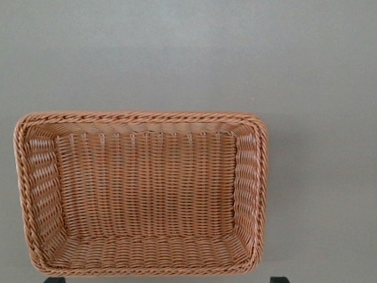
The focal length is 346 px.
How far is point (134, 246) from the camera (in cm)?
54.5
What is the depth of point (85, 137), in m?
0.52
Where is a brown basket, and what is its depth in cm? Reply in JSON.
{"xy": [140, 195], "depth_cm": 54.2}
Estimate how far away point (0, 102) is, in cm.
50.8
